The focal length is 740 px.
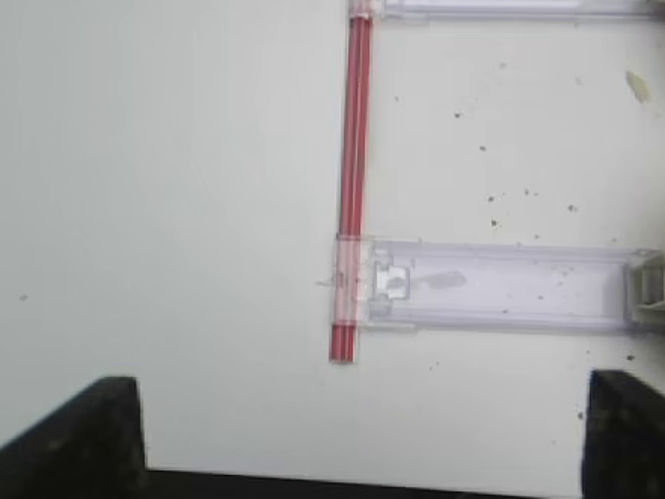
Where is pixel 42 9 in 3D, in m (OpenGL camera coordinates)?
(-0.135, 0.112, -0.354)

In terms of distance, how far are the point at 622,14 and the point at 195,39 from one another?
0.632 ft

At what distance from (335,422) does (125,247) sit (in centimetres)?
11.9

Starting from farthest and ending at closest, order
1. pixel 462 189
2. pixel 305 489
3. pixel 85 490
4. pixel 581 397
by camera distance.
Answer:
pixel 305 489, pixel 462 189, pixel 581 397, pixel 85 490

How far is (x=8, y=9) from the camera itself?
356mm

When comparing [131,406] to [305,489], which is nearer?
[131,406]

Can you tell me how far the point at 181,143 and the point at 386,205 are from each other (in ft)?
0.32

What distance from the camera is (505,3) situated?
0.33 meters

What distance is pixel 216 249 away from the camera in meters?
0.33

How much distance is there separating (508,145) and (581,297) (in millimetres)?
73

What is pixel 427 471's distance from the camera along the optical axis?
0.981 ft

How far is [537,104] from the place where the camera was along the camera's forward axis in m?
0.32

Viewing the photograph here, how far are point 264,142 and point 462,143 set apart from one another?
0.288 ft

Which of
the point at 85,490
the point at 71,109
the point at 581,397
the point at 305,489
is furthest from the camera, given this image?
the point at 305,489

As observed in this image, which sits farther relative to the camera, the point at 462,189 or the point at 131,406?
the point at 462,189

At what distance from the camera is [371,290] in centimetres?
31.4

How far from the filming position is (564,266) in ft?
1.01

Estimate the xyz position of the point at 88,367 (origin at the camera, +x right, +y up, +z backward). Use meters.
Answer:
(-0.104, -0.050, -0.321)

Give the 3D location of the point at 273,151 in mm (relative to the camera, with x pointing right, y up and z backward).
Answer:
(-26, 44, -331)

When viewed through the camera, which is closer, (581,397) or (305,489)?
(581,397)

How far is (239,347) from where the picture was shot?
316 millimetres

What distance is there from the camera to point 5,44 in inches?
13.88

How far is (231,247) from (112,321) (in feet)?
0.20
